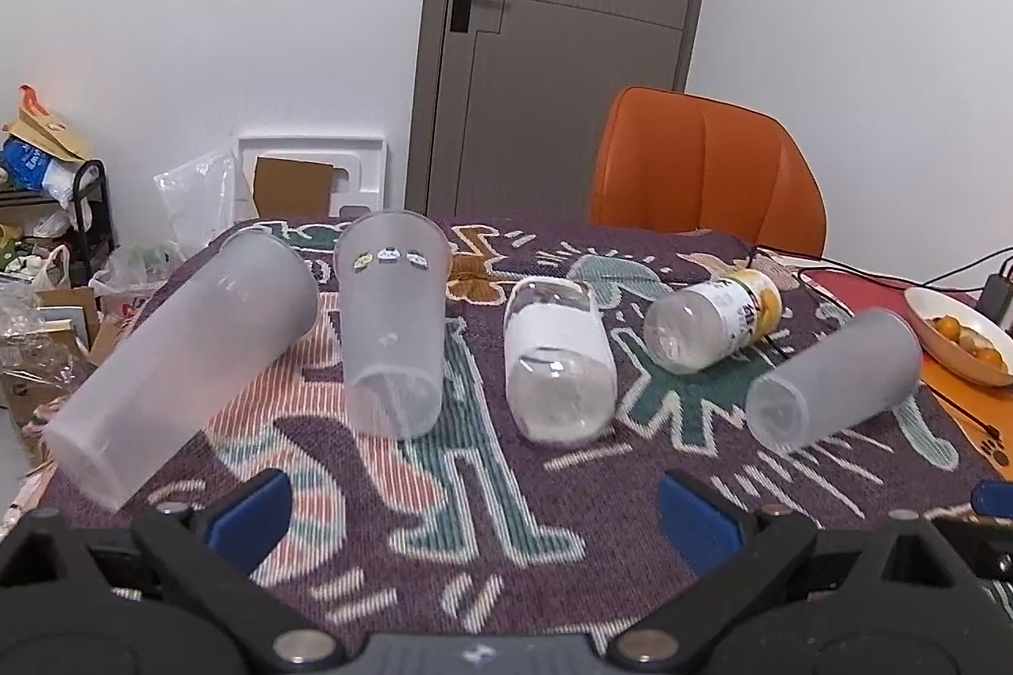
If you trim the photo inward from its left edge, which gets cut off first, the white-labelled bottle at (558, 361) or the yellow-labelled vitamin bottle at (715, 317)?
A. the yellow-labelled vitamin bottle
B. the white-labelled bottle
B
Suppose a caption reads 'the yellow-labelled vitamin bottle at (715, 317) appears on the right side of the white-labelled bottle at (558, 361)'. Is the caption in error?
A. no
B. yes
A
